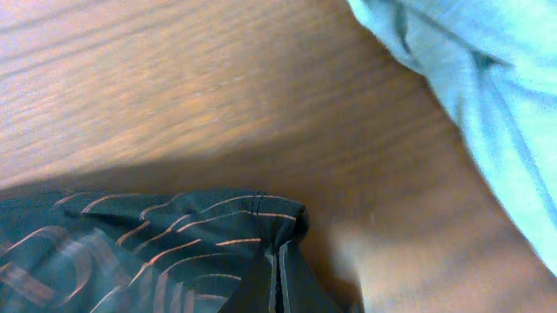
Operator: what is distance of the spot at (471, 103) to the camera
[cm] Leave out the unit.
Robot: 11.3
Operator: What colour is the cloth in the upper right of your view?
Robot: The cloth in the upper right is light blue.
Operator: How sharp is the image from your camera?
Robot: Rather soft and blurry
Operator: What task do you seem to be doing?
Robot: Handling cloth items on a wooden surface
